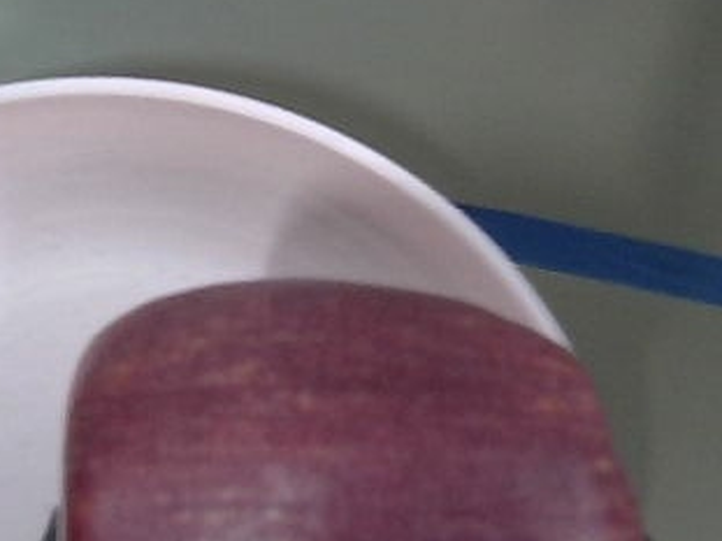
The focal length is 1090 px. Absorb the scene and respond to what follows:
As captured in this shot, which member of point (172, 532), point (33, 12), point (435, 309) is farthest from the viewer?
point (33, 12)

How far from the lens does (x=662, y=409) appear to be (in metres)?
0.230

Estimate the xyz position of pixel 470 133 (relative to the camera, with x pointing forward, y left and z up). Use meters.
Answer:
(0.216, -0.021, 0.027)

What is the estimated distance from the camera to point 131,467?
0.114 metres

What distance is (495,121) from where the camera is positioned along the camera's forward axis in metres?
0.216

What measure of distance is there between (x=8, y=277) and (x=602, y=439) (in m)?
0.127

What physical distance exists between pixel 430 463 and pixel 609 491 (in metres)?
0.022

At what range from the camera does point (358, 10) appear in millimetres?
210

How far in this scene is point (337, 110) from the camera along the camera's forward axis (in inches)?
8.40

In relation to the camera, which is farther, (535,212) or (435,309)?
(535,212)

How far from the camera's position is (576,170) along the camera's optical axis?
0.219 meters

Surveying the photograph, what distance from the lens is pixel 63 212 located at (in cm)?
20.4

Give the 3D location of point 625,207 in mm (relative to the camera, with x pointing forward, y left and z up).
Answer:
(221, -52, 12)

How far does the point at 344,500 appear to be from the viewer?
111 millimetres

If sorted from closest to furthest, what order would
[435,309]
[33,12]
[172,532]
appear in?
[172,532]
[435,309]
[33,12]

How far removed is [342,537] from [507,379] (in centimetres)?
2.8

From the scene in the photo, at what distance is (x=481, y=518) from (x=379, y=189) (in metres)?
0.092

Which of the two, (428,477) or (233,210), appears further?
(233,210)

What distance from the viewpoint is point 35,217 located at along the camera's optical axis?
8.03 inches

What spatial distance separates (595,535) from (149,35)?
13.3 centimetres

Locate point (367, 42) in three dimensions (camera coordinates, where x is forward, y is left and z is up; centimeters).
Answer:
(21.1, -0.1, 4.4)

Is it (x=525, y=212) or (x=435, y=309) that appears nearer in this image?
(x=435, y=309)

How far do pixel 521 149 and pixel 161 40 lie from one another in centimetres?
7.3
